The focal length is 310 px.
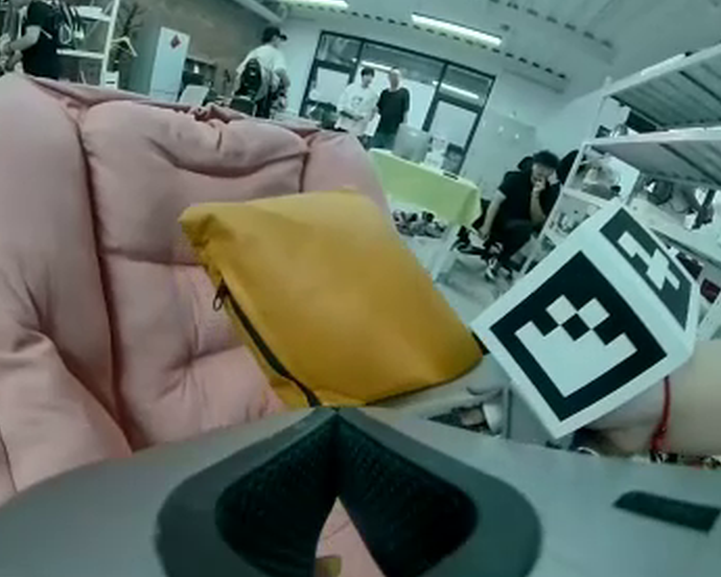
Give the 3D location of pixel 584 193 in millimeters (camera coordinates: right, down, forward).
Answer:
(1555, -619, 1891)

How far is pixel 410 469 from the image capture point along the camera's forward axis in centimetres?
7.7

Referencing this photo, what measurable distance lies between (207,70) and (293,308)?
5.196 metres

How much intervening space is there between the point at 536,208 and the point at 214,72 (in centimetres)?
465.4

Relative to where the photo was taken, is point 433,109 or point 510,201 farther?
point 433,109

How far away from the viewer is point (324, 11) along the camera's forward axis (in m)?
4.245

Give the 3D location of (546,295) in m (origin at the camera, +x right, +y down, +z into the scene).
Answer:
(0.075, 0.004, 0.119)

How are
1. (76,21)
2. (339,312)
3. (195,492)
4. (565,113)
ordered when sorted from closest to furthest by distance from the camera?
(195,492) → (339,312) → (76,21) → (565,113)

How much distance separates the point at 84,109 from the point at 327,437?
478 mm

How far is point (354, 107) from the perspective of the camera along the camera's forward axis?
3457 millimetres

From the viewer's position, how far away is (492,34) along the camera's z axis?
3.092m

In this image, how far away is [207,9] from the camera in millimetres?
3237

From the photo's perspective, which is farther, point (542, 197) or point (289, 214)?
point (542, 197)

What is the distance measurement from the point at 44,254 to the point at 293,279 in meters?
0.275

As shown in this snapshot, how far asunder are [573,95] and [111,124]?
5.985 metres

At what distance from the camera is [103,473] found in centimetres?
5.7

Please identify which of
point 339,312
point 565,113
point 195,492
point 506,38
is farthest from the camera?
point 565,113

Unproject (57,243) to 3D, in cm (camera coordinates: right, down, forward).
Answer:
(-31.5, -4.0, 24.3)

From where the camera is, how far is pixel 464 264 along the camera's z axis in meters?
2.866

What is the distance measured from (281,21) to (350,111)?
298.9 centimetres

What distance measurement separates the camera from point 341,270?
19.6 centimetres

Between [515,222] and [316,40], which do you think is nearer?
[515,222]

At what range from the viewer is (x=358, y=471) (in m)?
0.095
